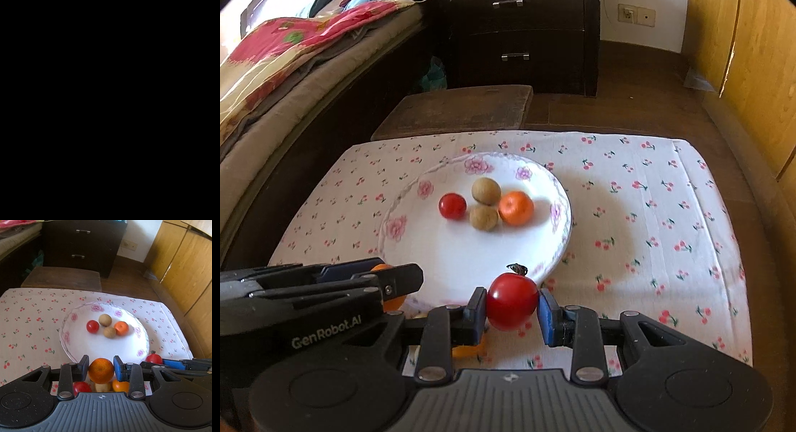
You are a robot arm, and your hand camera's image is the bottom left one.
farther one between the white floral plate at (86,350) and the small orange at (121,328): The small orange.
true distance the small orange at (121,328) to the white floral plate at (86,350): 9 cm.
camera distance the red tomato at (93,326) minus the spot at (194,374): 16 cm.
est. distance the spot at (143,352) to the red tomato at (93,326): 12 cm.
